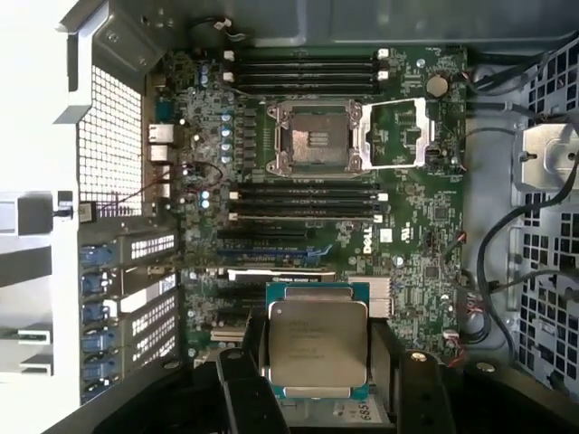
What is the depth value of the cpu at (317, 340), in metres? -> 0.156 m from the camera.
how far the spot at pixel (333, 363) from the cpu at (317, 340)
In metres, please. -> They're about 0.012 m apart.
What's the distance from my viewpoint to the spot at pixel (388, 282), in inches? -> 13.9 in from the camera.
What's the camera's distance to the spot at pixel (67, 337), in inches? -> The camera is 8.8 in from the spot at pixel (67, 337).
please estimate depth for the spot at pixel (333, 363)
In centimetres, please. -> Somewhere near 15.6 cm.
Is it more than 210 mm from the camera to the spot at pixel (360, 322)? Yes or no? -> no
